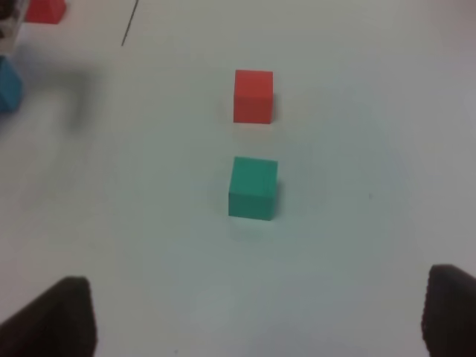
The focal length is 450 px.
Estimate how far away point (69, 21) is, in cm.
58.9
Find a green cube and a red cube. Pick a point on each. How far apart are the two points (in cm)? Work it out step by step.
Green cube: pixel (253, 187), depth ≈ 38.7 cm
Red cube: pixel (253, 94), depth ≈ 46.2 cm
Difference across the image ≈ 9.4 cm
Depth difference = 46.2 − 38.7 = 7.5 cm
Distance = √(difference across the image² + depth difference²) = √(9.4² + 7.5²) = 12.0 cm
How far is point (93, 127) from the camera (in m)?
0.477
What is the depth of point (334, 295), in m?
0.374
